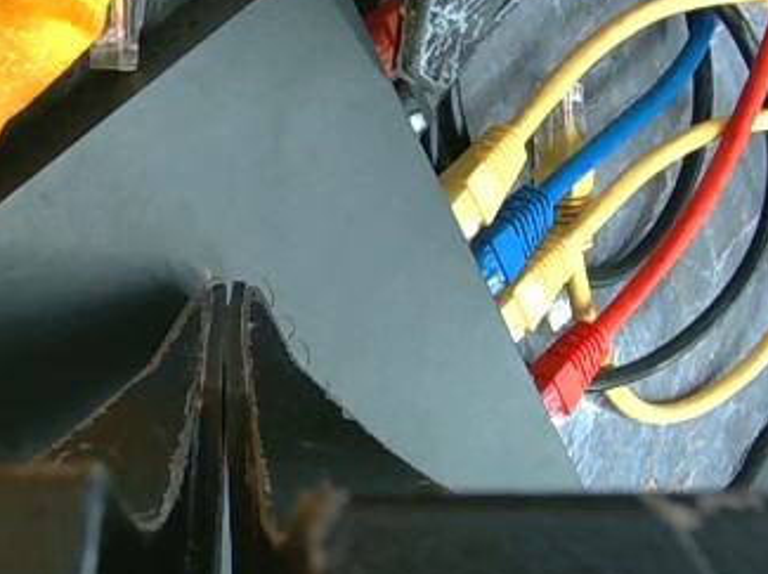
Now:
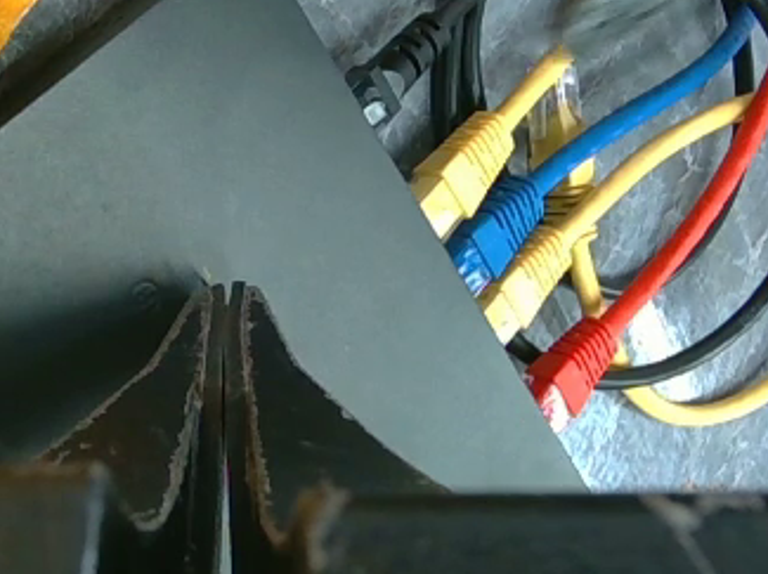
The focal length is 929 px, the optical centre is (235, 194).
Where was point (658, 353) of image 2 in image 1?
[632, 354]
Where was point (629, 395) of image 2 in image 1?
[609, 395]
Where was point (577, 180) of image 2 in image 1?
[579, 192]
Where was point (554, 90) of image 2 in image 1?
[561, 106]
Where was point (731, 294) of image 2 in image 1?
[696, 302]
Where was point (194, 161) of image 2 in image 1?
[263, 164]
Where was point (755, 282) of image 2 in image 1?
[715, 291]
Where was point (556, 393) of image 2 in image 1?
[554, 392]
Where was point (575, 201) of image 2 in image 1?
[576, 212]
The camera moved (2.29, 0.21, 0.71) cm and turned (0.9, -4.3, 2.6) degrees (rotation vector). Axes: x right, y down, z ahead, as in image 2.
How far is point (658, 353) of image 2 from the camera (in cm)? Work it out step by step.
In image 1: (632, 354)
Lens distortion: small
With the camera's turn undone = (632, 354) rotated by (-0.9, 4.3, -2.6) degrees = (726, 355)
Parallax in x = 726 − 658 = 68 px
Pixels from centre = 726 − 235 = 491 px
Depth = (focal length × move right − pixels from centre × move ahead) ÷ parallax = (929 × 2.29 − 491 × 0.71) ÷ 68 = (2127.41 − 348.61) ÷ 68 = 1778.8 ÷ 68 = 26.2 cm
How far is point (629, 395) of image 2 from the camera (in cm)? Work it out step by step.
In image 1: (609, 395)
Lens distortion: small
With the camera's turn undone = (609, 395) rotated by (-0.9, 4.3, -2.6) degrees = (704, 398)
Parallax in x = 704 − 629 = 75 px
Pixels from centre = 704 − 235 = 469 px
Depth = (focal length × move right − pixels from centre × move ahead) ÷ parallax = (929 × 2.29 − 469 × 0.71) ÷ 75 = (2127.41 − 332.99) ÷ 75 = 1794.42 ÷ 75 = 23.9 cm
